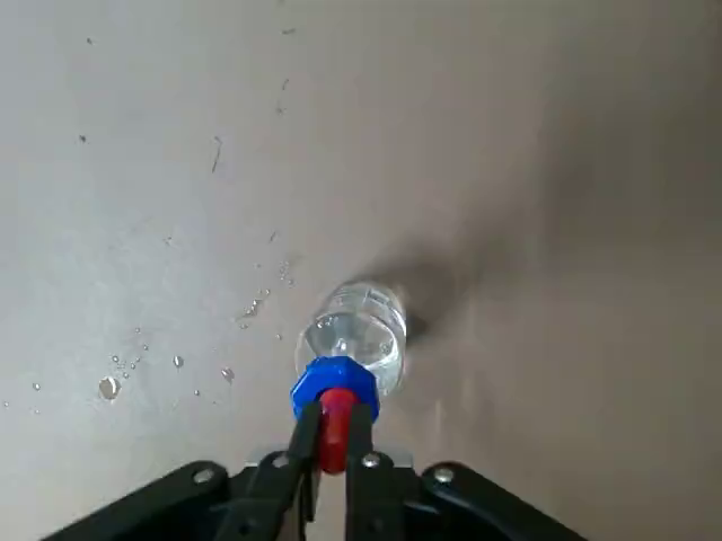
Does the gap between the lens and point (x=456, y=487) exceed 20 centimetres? nope
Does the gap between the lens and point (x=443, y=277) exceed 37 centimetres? nope
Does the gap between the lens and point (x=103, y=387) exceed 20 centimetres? yep
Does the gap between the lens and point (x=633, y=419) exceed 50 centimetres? nope
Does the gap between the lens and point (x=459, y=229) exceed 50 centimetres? nope
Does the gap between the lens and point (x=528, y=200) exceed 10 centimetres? yep
